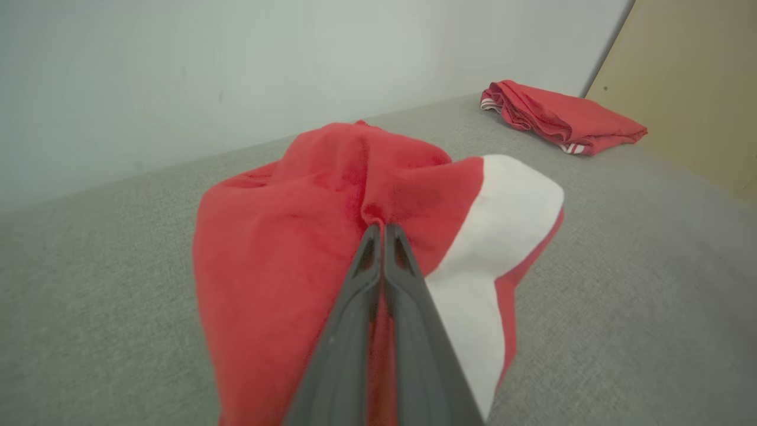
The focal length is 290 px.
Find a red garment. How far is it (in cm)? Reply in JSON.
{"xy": [569, 119], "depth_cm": 34.1}
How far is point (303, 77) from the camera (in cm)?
43.0
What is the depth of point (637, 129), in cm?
40.4
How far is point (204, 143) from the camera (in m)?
0.398
